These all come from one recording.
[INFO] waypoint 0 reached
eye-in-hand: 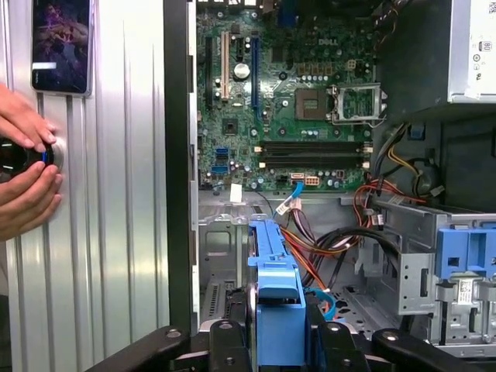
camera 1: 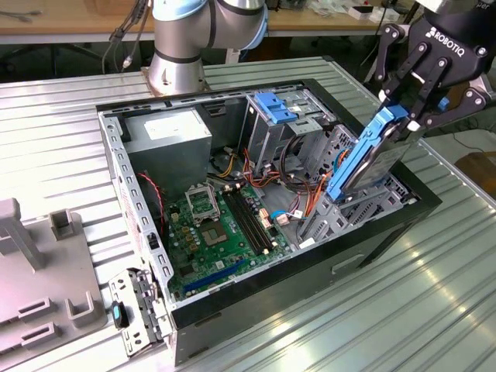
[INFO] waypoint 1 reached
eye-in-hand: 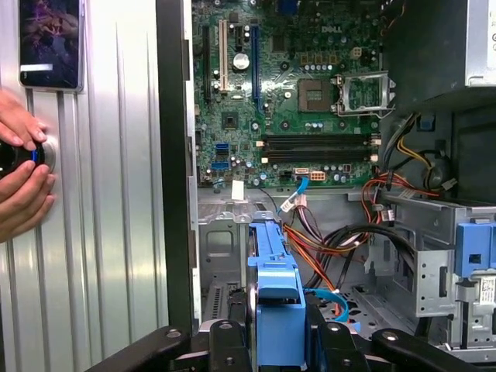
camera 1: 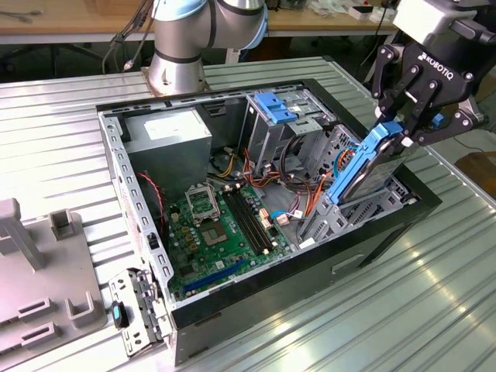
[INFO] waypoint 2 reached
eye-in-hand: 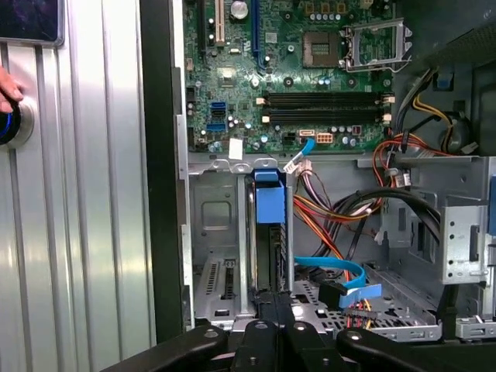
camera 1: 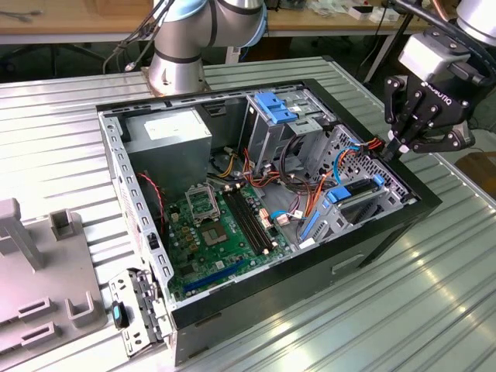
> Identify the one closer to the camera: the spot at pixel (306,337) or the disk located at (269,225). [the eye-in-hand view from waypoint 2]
The spot at pixel (306,337), I think.
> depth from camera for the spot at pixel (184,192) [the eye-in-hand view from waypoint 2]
It's roughly 21.4 centimeters from the lens.
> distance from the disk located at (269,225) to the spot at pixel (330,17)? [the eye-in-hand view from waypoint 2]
My estimate is 26.3 centimeters.
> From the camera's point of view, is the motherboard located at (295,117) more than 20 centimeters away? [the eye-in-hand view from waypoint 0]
Yes.
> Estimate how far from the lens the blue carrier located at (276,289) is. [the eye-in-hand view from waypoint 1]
About 12.9 centimeters.
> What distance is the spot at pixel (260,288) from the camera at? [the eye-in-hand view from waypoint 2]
It's 23.8 centimeters away.
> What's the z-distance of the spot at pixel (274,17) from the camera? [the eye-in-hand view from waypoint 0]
40.7 centimeters, roughly.
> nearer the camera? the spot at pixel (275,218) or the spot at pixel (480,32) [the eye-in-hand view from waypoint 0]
The nearer one is the spot at pixel (480,32).
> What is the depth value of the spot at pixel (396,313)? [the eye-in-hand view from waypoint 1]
Roughly 36.4 centimeters.
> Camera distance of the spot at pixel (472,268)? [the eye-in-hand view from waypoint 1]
26.3 centimeters from the camera.
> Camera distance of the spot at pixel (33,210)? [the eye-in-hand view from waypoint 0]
Looks like 40.3 centimeters.
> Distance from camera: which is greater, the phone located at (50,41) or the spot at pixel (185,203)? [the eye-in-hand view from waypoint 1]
The more distant is the phone located at (50,41).
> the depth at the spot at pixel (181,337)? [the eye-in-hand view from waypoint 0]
About 10.1 centimeters.
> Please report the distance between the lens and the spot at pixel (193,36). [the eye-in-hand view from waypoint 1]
It's 38.2 centimeters away.
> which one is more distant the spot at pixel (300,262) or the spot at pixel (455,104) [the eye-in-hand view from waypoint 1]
The spot at pixel (300,262) is the farther one.
